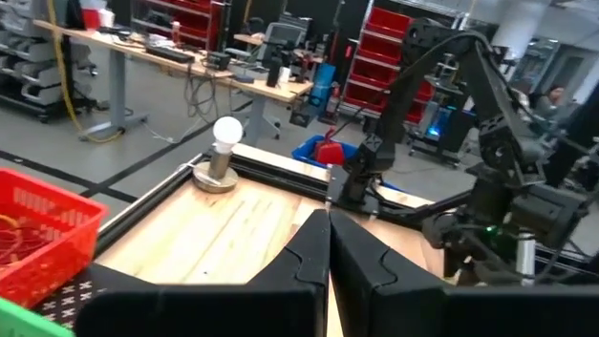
Q1. How far is the spot at (34,38) from me, looking through this camera?
1: 2.20 m 2: 1.01 m
A1. 1: 2.20 m

Q2. How far is the spot at (226,95) from where the picture was taken?
1: 2.25 m 2: 1.29 m 3: 3.91 m
A2. 3: 3.91 m

Q3. Work out how far the spot at (142,119) is from the camera's viewpoint.
1: 1.37 m 2: 2.97 m
A3. 2: 2.97 m

Q4. The spot at (349,284) nearer to the lens than the spot at (458,169)?
1: Yes 2: No
A4. 1: Yes

Q5. What's the camera's distance to the spot at (173,211)?
1: 0.57 m 2: 1.02 m 3: 1.81 m 4: 3.21 m
A5. 1: 0.57 m

